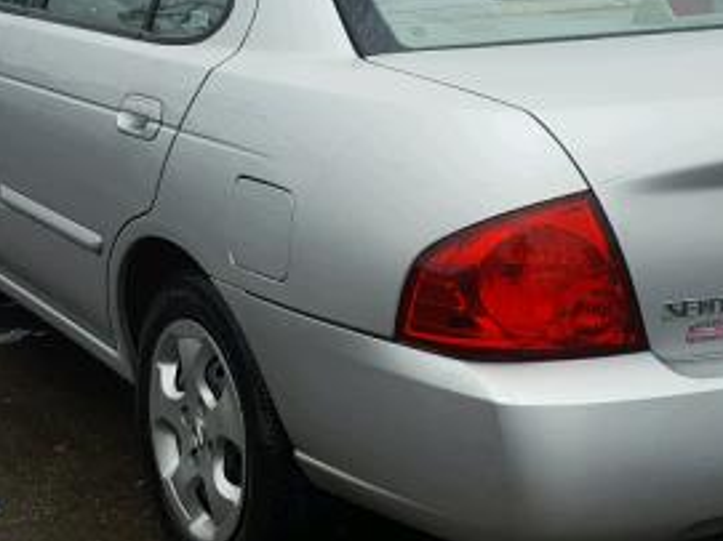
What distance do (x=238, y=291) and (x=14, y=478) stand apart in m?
1.31

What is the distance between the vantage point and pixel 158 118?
3432 millimetres

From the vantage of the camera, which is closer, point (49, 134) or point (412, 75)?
point (412, 75)

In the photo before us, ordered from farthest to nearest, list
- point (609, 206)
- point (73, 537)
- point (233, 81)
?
point (73, 537)
point (233, 81)
point (609, 206)

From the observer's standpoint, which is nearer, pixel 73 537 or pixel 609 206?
pixel 609 206

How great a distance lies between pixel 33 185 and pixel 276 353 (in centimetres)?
124

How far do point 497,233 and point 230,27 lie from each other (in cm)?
96

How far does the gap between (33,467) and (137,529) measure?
49cm

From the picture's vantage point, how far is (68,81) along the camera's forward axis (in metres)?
3.85

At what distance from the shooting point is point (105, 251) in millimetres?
3701

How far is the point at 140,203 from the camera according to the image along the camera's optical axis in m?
3.48

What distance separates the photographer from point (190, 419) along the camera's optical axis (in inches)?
138

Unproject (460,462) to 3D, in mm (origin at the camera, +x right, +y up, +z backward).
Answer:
(157, -305, -2708)

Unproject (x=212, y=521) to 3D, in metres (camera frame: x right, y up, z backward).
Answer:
(-0.30, -0.51, -3.50)

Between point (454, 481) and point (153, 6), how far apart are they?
1457 mm

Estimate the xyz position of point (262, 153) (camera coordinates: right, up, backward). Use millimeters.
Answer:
(-176, 211, -3065)

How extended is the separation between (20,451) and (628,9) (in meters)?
1.96

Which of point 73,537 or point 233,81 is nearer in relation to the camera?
point 233,81

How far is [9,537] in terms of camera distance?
12.6 ft

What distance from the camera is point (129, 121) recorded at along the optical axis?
355cm

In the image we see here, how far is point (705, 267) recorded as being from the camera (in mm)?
2715

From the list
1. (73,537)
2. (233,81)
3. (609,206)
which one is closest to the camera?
(609,206)

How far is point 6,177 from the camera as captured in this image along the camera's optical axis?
13.9 ft
